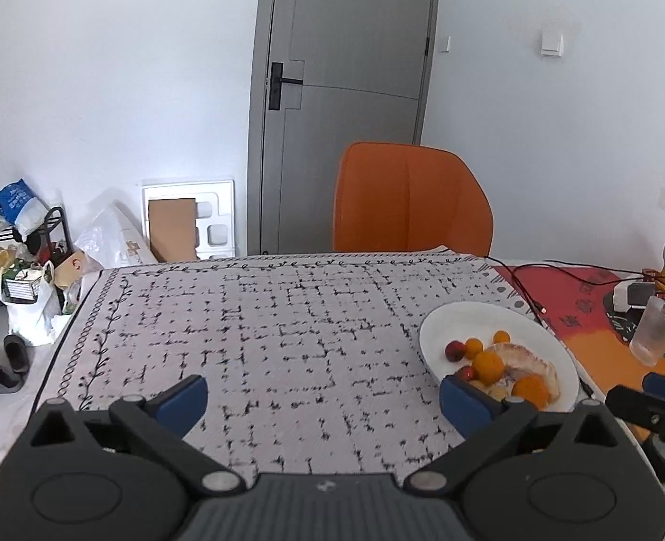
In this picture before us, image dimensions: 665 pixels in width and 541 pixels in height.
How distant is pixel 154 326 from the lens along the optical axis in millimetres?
393

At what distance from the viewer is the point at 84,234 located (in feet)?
4.421

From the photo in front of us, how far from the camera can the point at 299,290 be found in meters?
0.495

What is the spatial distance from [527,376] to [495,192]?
111.0cm

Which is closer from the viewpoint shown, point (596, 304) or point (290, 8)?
point (596, 304)

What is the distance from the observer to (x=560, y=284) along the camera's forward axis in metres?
0.631

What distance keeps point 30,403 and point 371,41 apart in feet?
5.989

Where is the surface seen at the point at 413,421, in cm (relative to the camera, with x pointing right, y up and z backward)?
(7.9, -14.5, -31.6)

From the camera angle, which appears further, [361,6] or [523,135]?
[361,6]

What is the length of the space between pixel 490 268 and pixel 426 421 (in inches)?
15.54

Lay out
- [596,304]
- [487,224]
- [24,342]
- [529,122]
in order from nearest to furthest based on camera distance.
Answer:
[596,304] < [487,224] < [529,122] < [24,342]

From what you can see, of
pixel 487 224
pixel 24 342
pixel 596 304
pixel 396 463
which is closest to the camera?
pixel 396 463

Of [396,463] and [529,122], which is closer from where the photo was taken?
[396,463]

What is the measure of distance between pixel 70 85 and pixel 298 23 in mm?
1126

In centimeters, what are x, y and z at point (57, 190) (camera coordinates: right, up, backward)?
(-140.8, 44.0, -138.6)

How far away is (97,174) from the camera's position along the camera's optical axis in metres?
1.430

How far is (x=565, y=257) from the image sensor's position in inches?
37.21

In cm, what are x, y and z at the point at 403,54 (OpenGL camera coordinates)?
(36.3, 110.3, -153.4)

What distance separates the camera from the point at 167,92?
136.2 cm

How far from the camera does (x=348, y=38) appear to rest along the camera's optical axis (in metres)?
1.440

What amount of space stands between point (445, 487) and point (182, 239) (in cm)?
178.2

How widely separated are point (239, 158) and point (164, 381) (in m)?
1.482

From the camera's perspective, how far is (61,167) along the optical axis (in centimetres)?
134.4
